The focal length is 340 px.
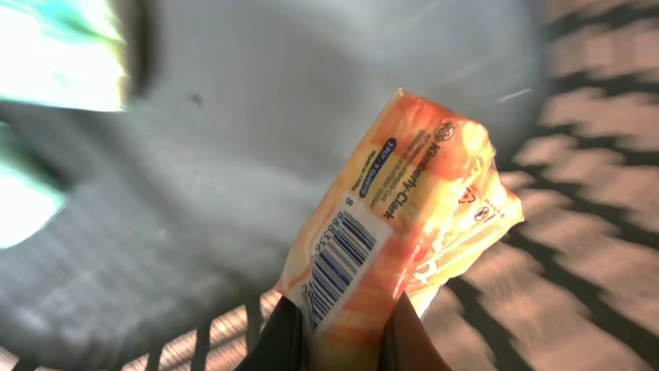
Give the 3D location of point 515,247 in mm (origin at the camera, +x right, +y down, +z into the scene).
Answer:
(84, 28, 151)

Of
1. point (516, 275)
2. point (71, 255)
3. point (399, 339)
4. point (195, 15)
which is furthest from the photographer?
point (71, 255)

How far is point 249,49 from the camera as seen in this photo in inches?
6.69

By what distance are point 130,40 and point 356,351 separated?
17.3 centimetres

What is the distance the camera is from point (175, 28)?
0.16 m

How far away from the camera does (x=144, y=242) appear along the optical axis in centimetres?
20.2

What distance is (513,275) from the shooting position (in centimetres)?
14.1

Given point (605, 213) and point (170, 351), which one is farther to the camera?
point (170, 351)

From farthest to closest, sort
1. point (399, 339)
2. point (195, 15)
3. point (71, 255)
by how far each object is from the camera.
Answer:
point (71, 255), point (195, 15), point (399, 339)

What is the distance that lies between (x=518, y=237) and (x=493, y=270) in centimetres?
2.2

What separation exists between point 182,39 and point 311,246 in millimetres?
141

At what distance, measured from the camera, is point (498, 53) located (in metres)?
0.18

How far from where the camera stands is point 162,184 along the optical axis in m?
0.19

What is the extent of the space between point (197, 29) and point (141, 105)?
49 millimetres

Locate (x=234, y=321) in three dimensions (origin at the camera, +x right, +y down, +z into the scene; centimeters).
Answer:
(-5.9, 8.1, 20.2)

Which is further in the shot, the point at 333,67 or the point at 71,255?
the point at 71,255

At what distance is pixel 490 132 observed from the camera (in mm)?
200

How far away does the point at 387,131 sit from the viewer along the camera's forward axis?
7.3cm

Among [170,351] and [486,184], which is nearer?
[486,184]

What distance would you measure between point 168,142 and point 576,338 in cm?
20.0

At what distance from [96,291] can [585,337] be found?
255 mm

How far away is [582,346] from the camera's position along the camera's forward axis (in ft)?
0.36

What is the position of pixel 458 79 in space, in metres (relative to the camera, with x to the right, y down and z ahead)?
(0.072, -0.060, 0.189)
